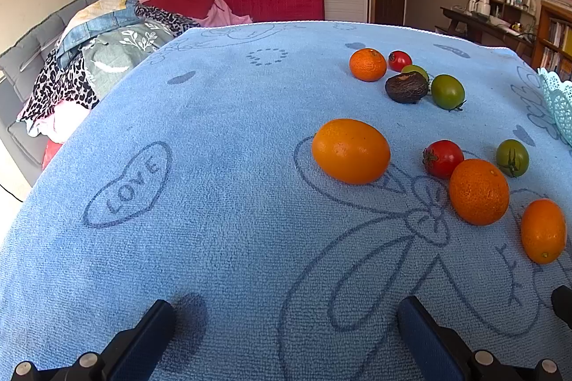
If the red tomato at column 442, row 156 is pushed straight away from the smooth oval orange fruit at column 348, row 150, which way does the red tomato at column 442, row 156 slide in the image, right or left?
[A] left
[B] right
[B]
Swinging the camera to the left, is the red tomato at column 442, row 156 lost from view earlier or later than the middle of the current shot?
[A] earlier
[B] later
[A]
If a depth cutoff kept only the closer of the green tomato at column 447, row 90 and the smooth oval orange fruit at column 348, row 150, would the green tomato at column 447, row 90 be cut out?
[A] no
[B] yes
[B]
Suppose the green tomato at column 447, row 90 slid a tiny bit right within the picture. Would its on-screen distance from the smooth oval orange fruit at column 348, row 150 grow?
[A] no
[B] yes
[B]
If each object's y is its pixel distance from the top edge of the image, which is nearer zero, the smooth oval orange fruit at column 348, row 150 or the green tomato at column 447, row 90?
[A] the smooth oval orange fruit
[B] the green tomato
[B]
